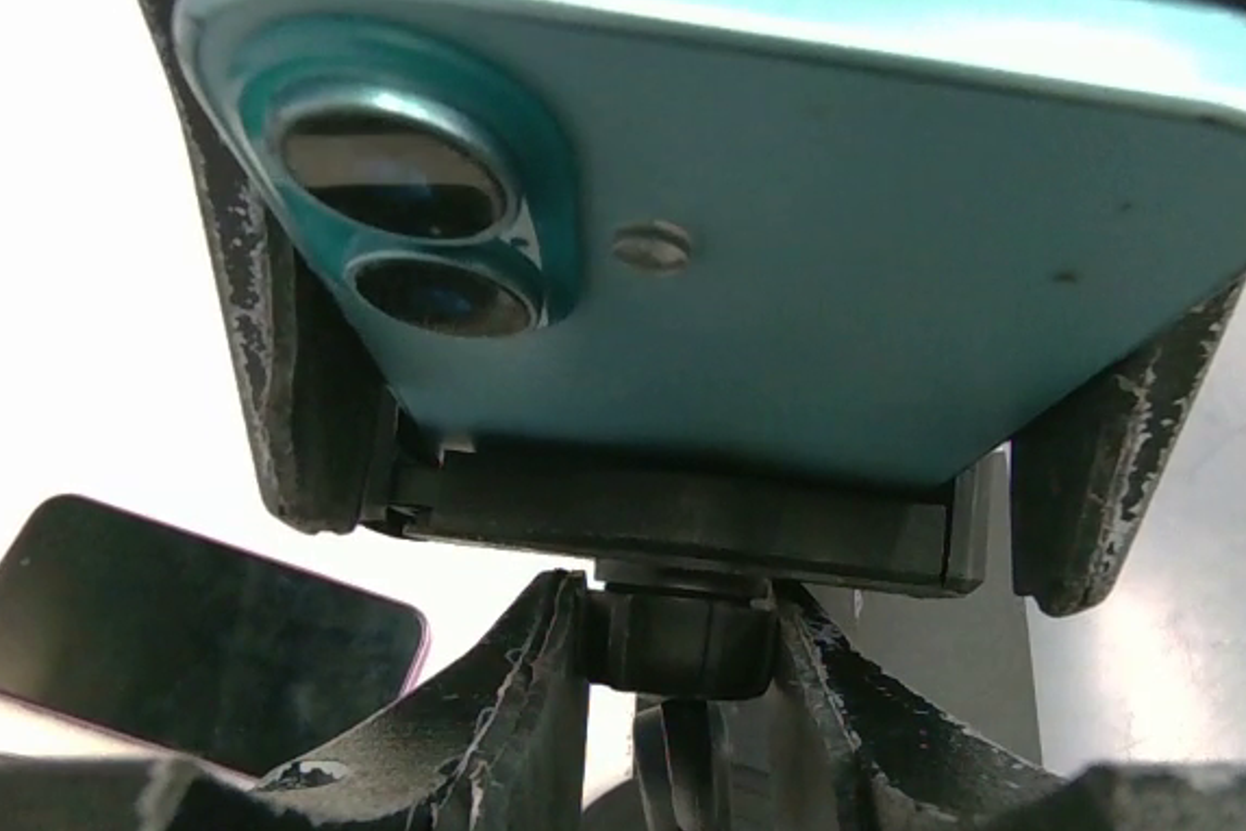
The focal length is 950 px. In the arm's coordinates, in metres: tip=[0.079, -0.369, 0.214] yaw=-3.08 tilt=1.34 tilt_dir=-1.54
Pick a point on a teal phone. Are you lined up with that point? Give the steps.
Teal phone: at (738, 212)
Going straight down, the gripper lands at: (682, 601)
Error right in the picture ≈ -0.006 m (measured parallel to the ground, though from here the point appears right of the landing spot)
Error up in the picture ≈ -0.004 m
Picture right, in the arm's axes = (cos(yaw), sin(yaw)) = (cos(-3.08), sin(-3.08)) = (-0.998, -0.062)
Picture up, in the arm's axes = (-sin(yaw), cos(yaw)) = (0.062, -0.998)
Move = error right · picture right + error up · picture up = -0.006 · (-0.998, -0.062) + (-0.004) · (0.062, -0.998) = (0.006, 0.004) m
New position = tip + move = (0.079, -0.369) + (0.006, 0.004) = (0.085, -0.365) m
Length of the move = √(0.006² + 0.004²) = 0.007 m
Lined up (within 0.02 m)? 0.007 < 0.02, so yes
